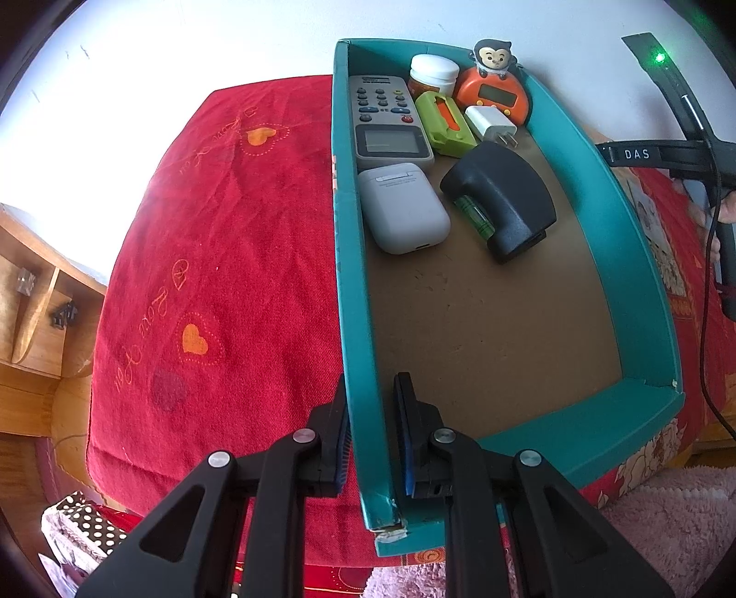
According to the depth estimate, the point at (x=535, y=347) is 0.145 m from the camera.
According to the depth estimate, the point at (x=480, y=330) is 0.147 m from the camera.
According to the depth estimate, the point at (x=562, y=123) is 0.154 m from the camera.
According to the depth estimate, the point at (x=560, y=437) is 0.114 m from the camera.
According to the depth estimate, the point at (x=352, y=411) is 0.088 m from the camera.
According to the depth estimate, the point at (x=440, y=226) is 0.148 m from the camera.
